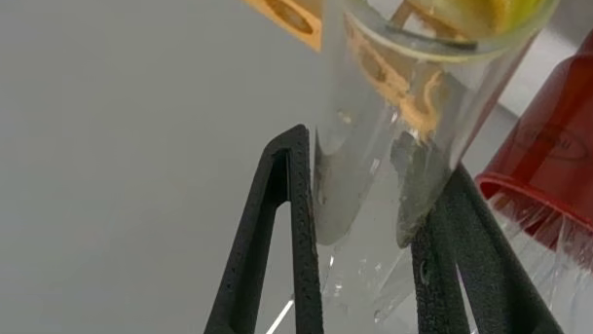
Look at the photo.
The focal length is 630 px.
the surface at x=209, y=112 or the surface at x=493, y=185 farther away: the surface at x=209, y=112
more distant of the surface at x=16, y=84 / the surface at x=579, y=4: the surface at x=16, y=84
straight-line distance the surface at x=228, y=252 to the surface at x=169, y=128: 9.6 centimetres
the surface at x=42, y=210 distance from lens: 43.1 centimetres
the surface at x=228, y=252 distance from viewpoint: 43.3 centimetres
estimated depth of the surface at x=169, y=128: 43.9 centimetres
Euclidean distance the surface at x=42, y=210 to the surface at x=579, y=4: 35.2 centimetres
